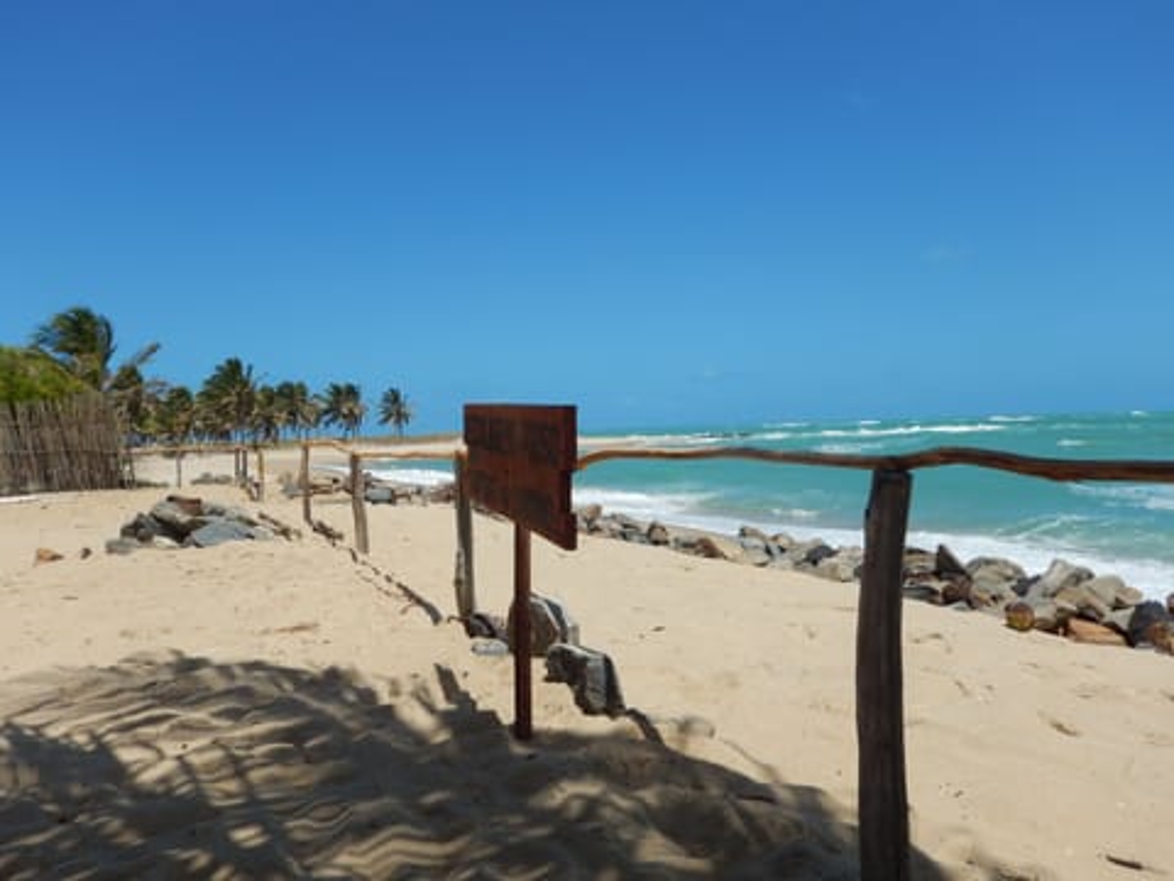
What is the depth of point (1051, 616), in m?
6.812
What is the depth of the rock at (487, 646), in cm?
452.3
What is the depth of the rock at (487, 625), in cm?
494.1
